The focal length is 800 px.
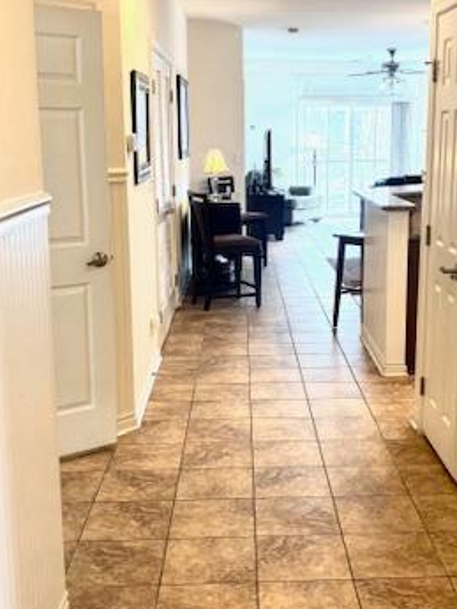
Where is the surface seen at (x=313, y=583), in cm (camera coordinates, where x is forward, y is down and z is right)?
(268, 94, 29)

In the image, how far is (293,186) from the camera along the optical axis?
46.4 ft

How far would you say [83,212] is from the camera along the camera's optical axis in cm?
365

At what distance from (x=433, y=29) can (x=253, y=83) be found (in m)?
10.5

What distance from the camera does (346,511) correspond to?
3187 millimetres

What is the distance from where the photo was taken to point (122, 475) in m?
3.59

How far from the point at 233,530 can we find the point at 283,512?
0.24 m

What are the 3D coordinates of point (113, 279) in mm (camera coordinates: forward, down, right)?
(3966, -122, -559)

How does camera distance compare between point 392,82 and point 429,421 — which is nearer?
point 429,421

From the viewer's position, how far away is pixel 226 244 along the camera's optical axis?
6.97 m

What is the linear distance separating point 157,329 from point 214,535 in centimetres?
250

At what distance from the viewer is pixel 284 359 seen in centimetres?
537

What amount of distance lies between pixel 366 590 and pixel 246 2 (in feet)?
19.4

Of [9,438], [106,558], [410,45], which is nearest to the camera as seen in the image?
[9,438]

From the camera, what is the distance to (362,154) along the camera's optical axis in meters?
14.3

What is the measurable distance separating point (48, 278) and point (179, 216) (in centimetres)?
493

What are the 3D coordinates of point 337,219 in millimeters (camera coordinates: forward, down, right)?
(14272, -1532, 1983)

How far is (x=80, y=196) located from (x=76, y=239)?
193 mm

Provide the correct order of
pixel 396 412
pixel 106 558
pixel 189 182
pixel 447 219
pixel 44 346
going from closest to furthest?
pixel 44 346 < pixel 106 558 < pixel 447 219 < pixel 396 412 < pixel 189 182

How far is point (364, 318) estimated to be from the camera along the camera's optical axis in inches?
228

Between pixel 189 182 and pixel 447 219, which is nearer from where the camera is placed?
pixel 447 219

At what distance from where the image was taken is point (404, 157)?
1416 centimetres

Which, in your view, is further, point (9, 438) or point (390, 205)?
point (390, 205)
